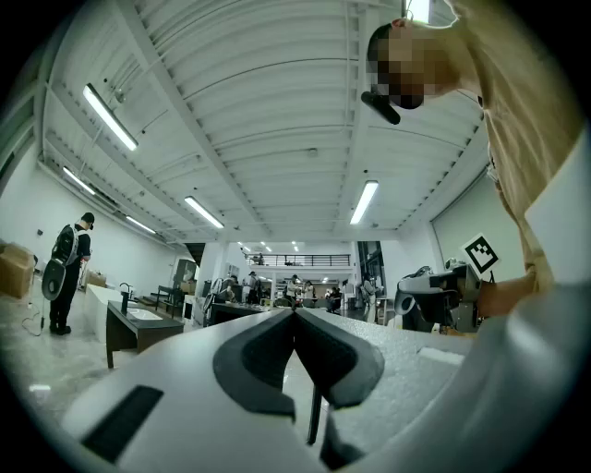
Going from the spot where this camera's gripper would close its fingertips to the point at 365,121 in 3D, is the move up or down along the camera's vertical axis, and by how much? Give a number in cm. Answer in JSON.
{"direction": "up", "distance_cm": 135.3}

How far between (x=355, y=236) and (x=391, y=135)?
2.930 meters

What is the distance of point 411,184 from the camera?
2.130 m

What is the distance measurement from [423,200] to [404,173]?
3.770 feet

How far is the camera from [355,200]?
8.902 ft

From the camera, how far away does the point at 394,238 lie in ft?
12.530

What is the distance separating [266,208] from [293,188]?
89.9 centimetres

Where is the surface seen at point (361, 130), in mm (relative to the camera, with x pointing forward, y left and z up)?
(1326, -741, 1247)

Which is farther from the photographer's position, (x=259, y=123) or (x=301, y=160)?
(x=301, y=160)

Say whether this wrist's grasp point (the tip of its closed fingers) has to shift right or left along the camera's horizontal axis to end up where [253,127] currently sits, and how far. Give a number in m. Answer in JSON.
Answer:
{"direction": "left", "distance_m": 0.568}

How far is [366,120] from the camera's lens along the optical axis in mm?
1205

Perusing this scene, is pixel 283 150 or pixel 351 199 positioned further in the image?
pixel 351 199

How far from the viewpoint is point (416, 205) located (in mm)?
2676

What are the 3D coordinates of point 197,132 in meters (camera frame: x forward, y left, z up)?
(1.298, 1.283, 1.327)

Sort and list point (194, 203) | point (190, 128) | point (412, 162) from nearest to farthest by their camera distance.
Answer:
point (190, 128) → point (412, 162) → point (194, 203)

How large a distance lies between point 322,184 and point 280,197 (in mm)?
890

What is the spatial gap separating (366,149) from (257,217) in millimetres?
2686

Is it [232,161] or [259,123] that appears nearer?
[259,123]

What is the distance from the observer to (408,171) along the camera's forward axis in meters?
1.875

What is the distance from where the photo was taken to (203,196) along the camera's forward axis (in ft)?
8.727

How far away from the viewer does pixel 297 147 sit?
1730mm

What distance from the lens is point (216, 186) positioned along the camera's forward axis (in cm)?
239.7

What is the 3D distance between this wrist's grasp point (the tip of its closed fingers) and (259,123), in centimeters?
200.0

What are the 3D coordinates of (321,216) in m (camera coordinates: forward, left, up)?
(3.366, -0.576, 0.495)

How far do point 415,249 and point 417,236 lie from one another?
16.04 inches

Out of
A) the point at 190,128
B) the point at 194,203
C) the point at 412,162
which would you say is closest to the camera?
the point at 190,128

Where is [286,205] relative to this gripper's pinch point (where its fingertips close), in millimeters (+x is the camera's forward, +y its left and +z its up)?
(2893, 260, 739)
